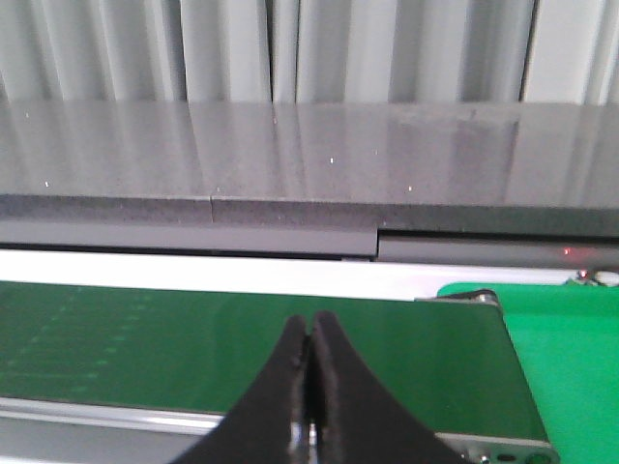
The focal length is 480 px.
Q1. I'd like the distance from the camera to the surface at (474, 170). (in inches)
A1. 27.5in

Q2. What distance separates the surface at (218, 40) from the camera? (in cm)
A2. 122.6cm

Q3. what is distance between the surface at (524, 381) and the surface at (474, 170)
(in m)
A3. 0.399m

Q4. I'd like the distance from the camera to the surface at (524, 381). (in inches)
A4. 14.2in

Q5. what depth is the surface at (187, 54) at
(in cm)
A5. 122.9cm

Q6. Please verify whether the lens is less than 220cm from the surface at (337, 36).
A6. Yes

